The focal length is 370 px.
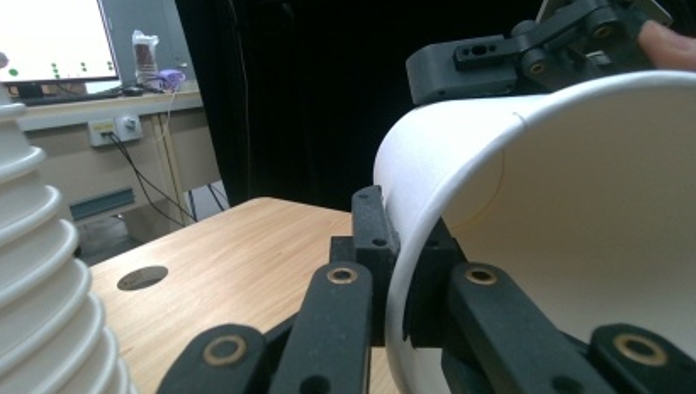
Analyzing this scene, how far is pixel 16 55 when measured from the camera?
1361 millimetres

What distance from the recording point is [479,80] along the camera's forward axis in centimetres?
14.5

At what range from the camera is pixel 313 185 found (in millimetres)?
1548

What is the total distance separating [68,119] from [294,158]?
77.3 centimetres

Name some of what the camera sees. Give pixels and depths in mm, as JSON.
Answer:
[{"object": "rim wall", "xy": [413, 252], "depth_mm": 76}]

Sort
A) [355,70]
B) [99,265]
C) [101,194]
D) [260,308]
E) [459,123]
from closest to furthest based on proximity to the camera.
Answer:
[459,123], [260,308], [99,265], [355,70], [101,194]

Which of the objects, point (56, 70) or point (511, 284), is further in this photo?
point (56, 70)

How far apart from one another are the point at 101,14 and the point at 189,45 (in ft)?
1.995

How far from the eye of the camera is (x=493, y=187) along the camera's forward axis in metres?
0.180

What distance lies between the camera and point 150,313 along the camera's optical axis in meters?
0.338

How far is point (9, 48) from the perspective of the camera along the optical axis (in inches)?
52.97

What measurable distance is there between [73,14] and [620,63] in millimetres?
1921

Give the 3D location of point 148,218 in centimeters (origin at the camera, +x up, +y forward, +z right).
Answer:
(-9.8, 170.7, -92.6)

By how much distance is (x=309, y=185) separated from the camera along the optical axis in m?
1.563

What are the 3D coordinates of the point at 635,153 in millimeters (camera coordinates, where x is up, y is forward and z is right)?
(13, 111, 88)

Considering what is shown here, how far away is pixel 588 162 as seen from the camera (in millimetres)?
135

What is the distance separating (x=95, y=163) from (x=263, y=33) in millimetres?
758

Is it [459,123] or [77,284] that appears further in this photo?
[77,284]
